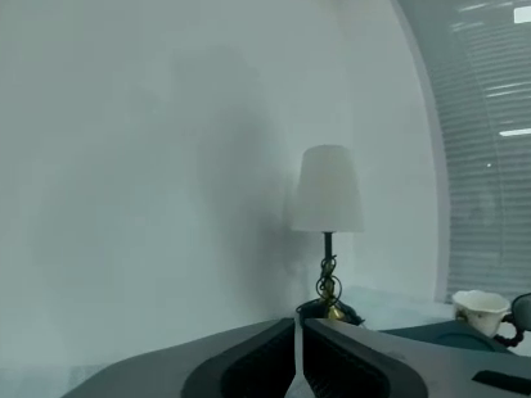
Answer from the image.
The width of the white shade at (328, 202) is five inches.
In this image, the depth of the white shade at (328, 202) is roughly fourteen inches.
